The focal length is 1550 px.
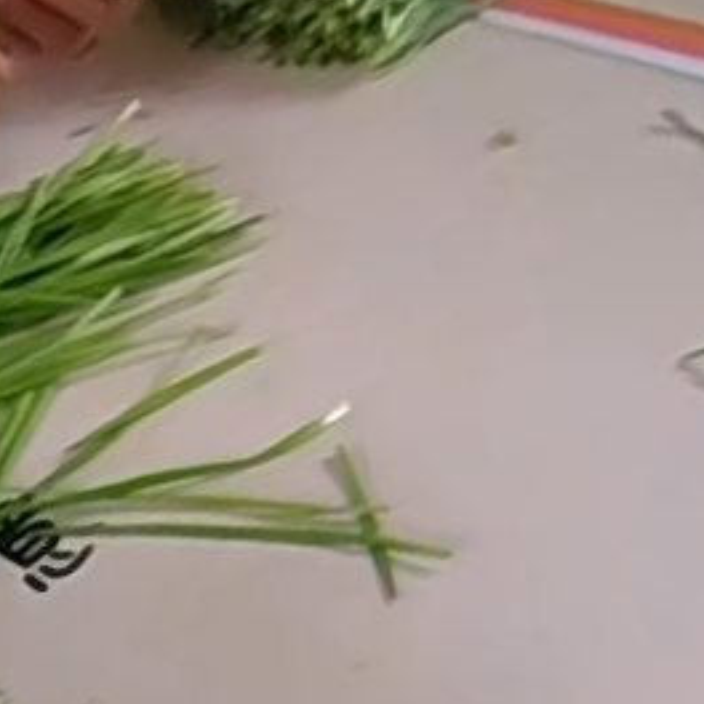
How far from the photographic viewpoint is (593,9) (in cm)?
82.8

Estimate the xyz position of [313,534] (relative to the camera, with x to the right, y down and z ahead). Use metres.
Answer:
(-0.013, 0.064, 0.539)

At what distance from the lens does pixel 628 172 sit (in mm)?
712

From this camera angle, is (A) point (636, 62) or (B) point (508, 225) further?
(A) point (636, 62)

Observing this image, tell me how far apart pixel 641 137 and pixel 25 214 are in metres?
0.28

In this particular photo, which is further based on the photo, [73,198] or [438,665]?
[73,198]

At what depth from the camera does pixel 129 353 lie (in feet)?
2.02

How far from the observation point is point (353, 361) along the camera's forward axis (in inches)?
23.84

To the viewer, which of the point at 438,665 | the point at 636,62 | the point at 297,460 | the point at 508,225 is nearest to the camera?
the point at 438,665

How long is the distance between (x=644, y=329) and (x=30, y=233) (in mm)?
255

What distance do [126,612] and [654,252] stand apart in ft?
0.92

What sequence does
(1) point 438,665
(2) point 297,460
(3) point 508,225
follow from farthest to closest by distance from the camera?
1. (3) point 508,225
2. (2) point 297,460
3. (1) point 438,665

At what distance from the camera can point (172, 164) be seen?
70.7 cm

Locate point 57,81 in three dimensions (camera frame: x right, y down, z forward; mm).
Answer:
(-154, -141, 807)

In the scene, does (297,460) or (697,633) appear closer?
(697,633)

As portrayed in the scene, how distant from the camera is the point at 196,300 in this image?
25.26 inches

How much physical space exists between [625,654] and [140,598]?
0.527 feet

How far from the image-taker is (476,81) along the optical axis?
2.537ft

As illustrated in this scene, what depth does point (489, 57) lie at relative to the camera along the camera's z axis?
79.0cm

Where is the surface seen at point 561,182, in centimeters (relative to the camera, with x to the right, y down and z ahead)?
(9.2, -7.4, 70.7)

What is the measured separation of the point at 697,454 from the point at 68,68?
0.42 meters

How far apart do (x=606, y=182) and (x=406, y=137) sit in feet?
0.31

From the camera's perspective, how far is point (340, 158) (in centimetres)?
72.5
